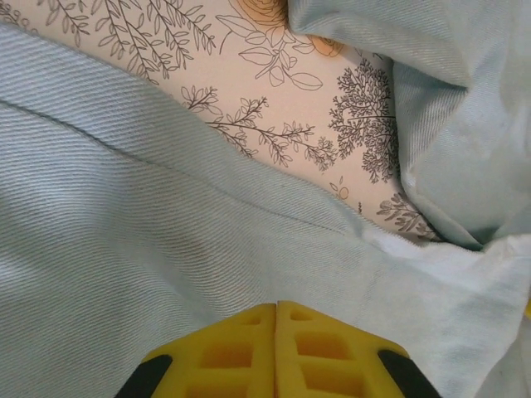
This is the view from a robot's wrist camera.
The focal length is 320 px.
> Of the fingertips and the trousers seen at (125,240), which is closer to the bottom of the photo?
The fingertips.
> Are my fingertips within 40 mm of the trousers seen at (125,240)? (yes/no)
No.
